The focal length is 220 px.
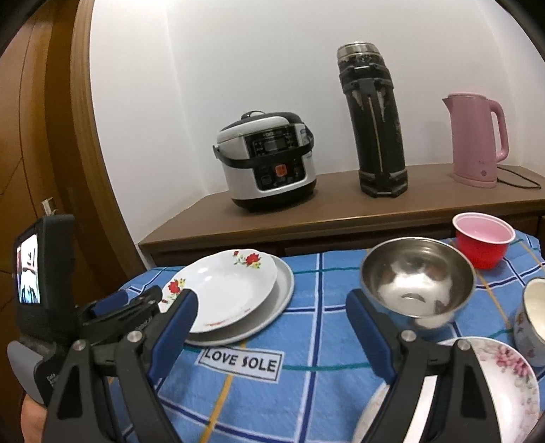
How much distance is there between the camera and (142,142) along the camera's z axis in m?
0.514

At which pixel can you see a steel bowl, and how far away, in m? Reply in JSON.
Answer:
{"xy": [418, 286], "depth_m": 0.195}

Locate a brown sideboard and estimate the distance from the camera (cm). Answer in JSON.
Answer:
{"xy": [347, 219], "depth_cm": 34.5}

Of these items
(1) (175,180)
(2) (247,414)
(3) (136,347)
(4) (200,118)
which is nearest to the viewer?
(3) (136,347)

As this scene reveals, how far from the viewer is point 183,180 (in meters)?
0.697

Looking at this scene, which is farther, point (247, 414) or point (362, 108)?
point (362, 108)

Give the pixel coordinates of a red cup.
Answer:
[484,243]

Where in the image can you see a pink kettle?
(478, 141)

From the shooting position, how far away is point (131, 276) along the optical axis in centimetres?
44.1

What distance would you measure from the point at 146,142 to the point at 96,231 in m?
0.293

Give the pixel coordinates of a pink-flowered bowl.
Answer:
[507, 378]

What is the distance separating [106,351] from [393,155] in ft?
1.548

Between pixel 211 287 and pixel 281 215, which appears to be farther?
pixel 281 215

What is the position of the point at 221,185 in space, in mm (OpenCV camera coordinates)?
(-194, -140, 809)

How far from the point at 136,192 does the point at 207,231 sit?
0.252 m

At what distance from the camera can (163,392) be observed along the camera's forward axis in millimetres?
152

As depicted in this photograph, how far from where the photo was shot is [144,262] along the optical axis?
1.616 feet

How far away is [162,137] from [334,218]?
58.6cm

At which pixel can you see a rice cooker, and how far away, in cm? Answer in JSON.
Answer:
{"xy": [270, 162], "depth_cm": 41.2}

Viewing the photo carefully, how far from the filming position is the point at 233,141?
0.405 metres

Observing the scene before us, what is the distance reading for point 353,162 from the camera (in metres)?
0.675

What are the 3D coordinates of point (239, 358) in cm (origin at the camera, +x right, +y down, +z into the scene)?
(-3.4, 14.3, 19.2)

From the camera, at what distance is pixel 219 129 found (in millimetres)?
723
